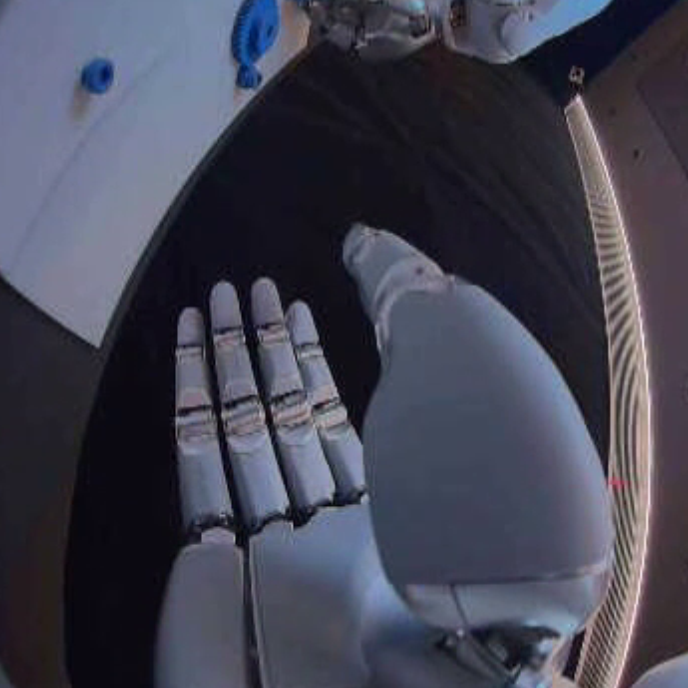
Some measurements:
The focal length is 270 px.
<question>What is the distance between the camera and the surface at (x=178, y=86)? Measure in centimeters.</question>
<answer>14.8</answer>
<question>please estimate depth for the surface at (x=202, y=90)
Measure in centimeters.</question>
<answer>17.6</answer>
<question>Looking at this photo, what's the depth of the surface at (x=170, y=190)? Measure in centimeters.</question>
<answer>20.6</answer>
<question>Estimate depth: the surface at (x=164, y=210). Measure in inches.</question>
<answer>8.3</answer>
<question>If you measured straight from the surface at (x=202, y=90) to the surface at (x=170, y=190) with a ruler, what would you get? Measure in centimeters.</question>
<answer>7.5</answer>
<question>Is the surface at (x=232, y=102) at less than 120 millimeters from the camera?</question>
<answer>No.</answer>
